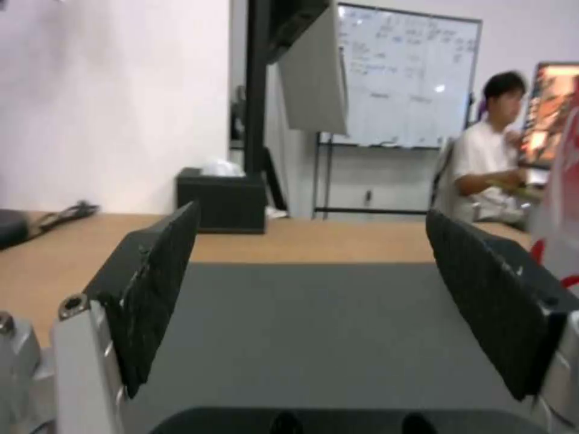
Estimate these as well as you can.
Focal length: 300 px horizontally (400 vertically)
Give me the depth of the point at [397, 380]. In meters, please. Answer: It's 0.332m away.
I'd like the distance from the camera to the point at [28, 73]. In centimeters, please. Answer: Depth: 64.6cm.
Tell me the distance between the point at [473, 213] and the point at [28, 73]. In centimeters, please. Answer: ~226.2cm
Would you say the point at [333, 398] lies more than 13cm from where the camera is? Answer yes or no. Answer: Yes
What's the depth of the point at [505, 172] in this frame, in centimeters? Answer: The depth is 167.0cm.
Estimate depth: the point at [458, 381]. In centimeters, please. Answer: Depth: 33.8cm.
